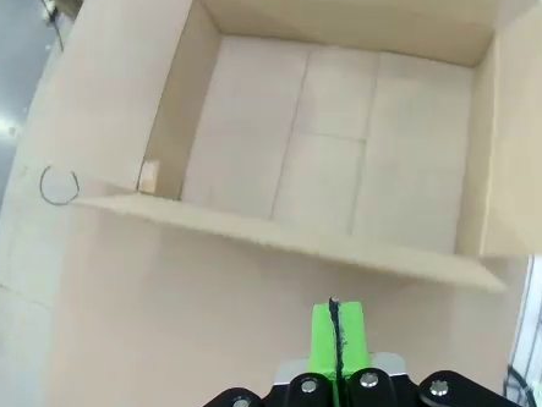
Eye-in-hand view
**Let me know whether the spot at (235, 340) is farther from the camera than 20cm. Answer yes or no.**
yes

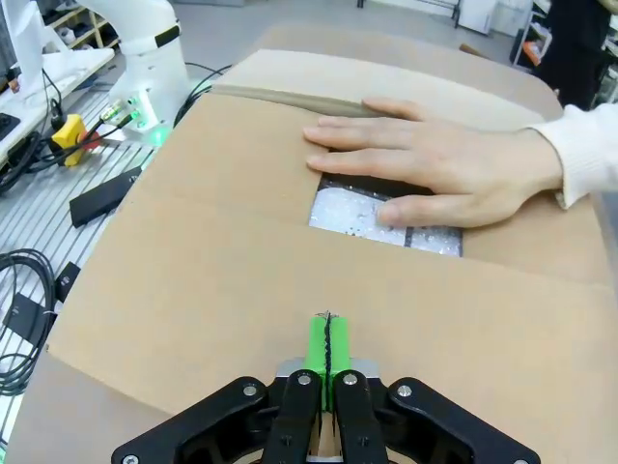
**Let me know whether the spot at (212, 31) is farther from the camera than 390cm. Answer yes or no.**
no

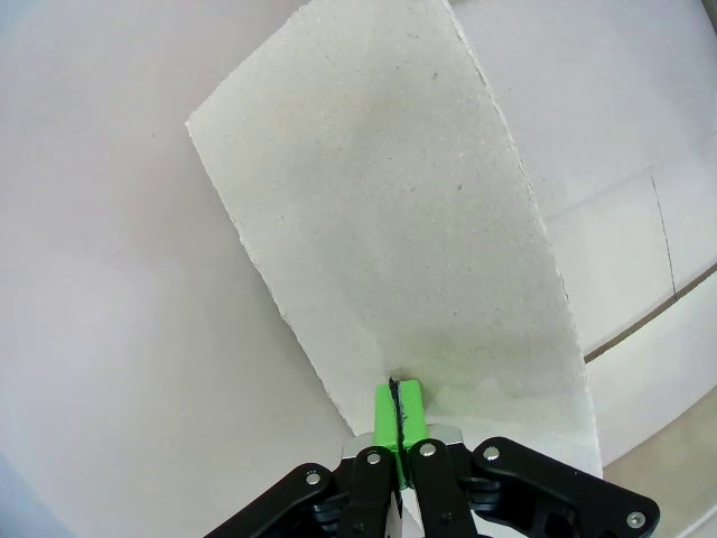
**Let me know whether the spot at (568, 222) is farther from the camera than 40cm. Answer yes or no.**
no

